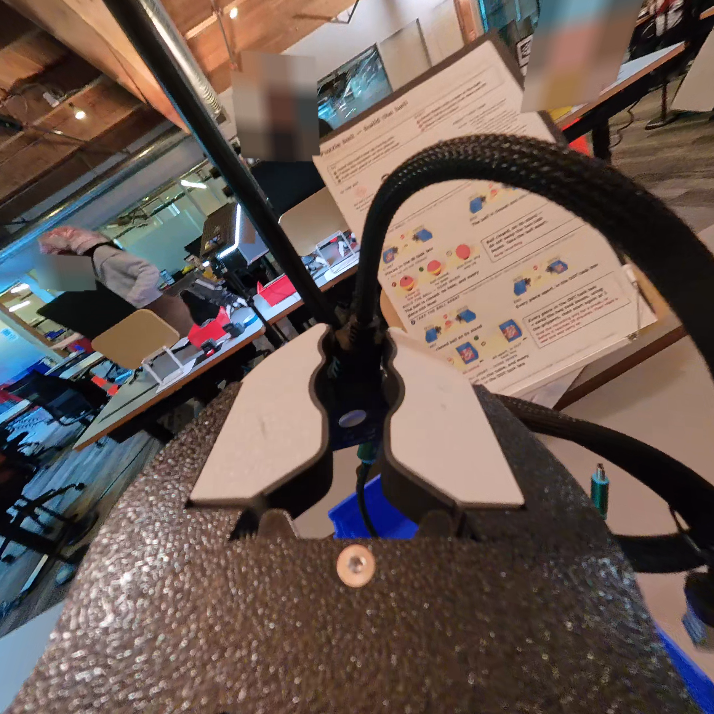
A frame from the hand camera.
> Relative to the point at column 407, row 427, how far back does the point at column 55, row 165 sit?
around 4.58 m
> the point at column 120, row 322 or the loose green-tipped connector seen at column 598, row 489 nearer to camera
the loose green-tipped connector seen at column 598, row 489
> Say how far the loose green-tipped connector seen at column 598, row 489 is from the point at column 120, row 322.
around 1.83 m
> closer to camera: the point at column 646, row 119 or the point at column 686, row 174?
the point at column 686, row 174
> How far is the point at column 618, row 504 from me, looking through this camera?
around 0.36 m
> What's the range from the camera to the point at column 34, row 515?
around 2.63 m
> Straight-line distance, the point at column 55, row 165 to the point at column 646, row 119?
around 7.60 m
